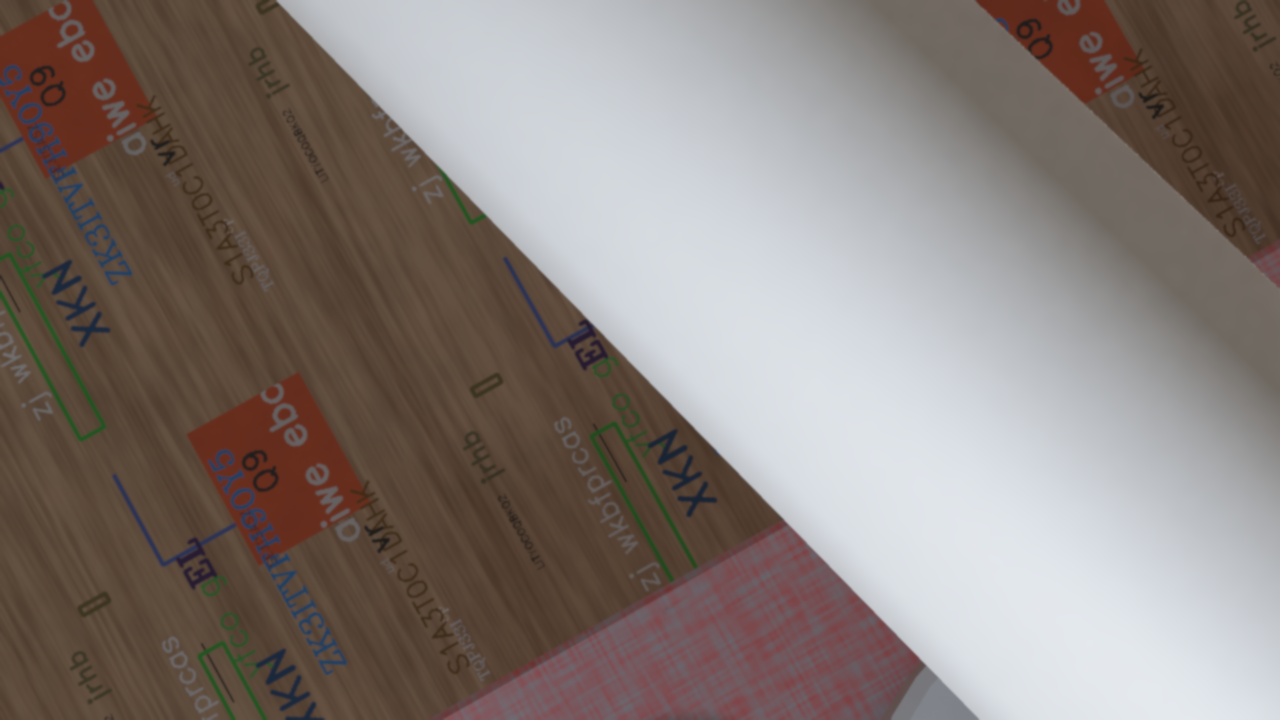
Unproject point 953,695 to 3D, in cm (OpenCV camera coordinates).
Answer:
(7.9, 8.5, 83.4)

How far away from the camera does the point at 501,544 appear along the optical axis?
171.5 centimetres

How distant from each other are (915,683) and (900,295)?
383 mm

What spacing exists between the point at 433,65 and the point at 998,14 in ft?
4.167

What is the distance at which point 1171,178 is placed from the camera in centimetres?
173.4

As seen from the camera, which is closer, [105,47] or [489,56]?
[489,56]

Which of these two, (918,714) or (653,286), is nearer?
(653,286)

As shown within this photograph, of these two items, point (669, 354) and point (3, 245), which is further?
point (3, 245)

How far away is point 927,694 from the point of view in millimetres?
834

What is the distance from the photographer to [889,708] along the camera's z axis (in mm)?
860

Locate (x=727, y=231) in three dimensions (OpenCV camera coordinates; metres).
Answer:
(0.013, -0.019, 0.476)

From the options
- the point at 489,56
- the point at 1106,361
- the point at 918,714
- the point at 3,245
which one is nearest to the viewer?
the point at 1106,361

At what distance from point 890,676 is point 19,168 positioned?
0.966m

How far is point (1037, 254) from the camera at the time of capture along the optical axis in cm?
46.6

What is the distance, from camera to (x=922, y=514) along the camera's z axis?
469 millimetres

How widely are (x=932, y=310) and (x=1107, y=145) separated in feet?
0.138

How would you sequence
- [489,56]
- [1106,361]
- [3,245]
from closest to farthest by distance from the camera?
1. [1106,361]
2. [489,56]
3. [3,245]

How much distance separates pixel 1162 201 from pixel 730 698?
0.406m

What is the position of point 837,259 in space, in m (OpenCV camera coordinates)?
(0.028, -0.014, 0.469)

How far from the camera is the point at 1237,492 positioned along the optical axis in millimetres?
454

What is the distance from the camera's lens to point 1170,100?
1.738 meters

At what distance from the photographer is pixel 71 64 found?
68.45 inches
